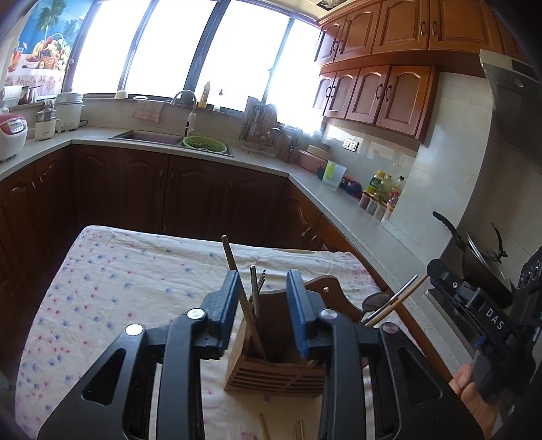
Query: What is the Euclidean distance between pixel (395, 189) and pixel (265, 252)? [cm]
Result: 97 cm.
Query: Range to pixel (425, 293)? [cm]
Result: 45 cm.
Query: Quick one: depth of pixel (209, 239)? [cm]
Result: 138 cm.
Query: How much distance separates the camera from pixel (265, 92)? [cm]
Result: 162 cm.
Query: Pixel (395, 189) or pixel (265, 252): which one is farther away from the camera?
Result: Pixel (395, 189).
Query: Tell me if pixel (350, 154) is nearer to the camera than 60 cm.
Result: Nope.
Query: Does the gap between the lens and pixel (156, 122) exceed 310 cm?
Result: Nope.
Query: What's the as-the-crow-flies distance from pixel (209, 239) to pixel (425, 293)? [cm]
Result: 125 cm.
